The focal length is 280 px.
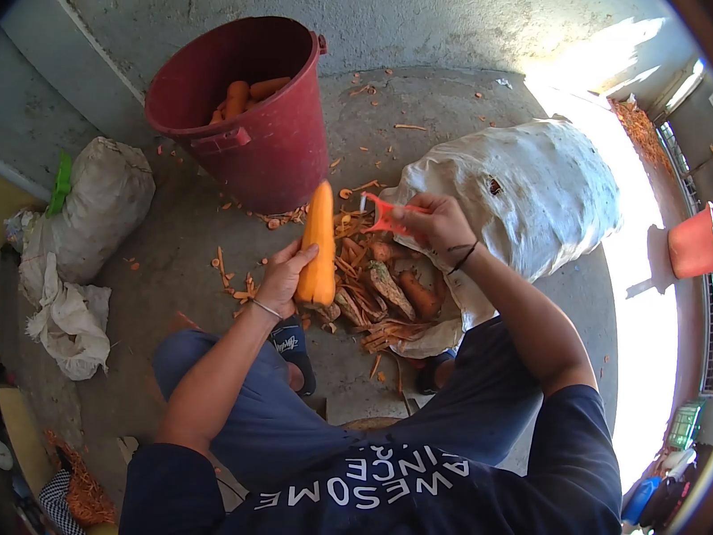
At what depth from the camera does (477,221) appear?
638mm

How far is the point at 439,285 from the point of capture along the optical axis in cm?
82.3

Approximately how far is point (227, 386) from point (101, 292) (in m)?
0.98

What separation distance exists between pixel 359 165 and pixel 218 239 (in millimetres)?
560

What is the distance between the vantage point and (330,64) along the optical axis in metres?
0.95

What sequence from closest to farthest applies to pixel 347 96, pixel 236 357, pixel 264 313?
pixel 236 357 → pixel 264 313 → pixel 347 96

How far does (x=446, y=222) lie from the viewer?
0.34m

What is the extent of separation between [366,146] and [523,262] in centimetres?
66.4

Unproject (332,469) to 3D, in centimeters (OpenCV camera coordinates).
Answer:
(-2.4, 24.5, 26.7)

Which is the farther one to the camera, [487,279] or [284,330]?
[284,330]

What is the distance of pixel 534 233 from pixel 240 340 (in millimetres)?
672

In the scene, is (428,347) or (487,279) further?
(428,347)

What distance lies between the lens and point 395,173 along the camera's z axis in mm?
911

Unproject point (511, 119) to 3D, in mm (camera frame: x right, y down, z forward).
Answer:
(726, -672, 976)

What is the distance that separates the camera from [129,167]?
65.4 centimetres

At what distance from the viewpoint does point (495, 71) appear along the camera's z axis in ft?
3.43

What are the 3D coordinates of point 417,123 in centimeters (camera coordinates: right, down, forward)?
(25.3, -56.8, 96.5)

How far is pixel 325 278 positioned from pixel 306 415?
0.24 m

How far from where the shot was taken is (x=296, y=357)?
743 mm

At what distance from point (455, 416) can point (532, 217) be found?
0.50m

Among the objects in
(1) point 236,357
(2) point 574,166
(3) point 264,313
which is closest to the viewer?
(1) point 236,357

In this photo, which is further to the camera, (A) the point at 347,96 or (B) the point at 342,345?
(A) the point at 347,96

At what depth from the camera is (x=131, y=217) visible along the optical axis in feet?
2.41
